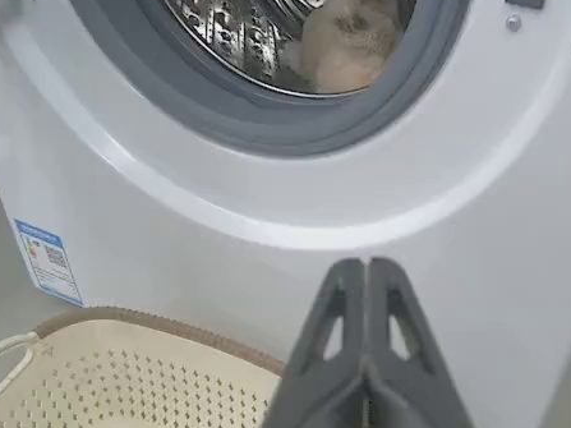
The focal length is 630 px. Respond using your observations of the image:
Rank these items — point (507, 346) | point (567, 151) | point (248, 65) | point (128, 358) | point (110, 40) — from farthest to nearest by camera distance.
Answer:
1. point (248, 65)
2. point (128, 358)
3. point (110, 40)
4. point (507, 346)
5. point (567, 151)

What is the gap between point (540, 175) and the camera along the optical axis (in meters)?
0.39

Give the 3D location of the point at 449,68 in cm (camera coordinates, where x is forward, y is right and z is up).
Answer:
(40.1, 10.6, 9.5)

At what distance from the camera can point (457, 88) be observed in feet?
1.33

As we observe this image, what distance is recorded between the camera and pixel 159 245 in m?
0.63

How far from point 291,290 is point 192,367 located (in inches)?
5.01

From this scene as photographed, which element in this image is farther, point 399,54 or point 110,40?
point 110,40

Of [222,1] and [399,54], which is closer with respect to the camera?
[399,54]

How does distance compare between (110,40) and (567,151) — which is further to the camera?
(110,40)

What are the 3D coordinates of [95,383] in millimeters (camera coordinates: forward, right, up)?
(638, -190, -170)

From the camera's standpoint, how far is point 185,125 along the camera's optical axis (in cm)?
55.1

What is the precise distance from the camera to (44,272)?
77.1cm

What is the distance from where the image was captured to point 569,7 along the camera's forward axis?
0.34m

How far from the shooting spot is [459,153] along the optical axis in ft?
1.40

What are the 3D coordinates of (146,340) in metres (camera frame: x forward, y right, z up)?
(0.606, -0.132, -0.121)

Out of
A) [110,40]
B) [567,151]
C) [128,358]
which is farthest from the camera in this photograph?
[128,358]

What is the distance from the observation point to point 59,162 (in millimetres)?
632

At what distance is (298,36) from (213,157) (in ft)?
1.02

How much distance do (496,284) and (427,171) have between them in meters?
0.10

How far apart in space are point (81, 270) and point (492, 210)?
484mm

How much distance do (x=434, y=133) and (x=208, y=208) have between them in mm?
233

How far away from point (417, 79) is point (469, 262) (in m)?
0.14

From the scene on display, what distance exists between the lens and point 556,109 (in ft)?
1.18
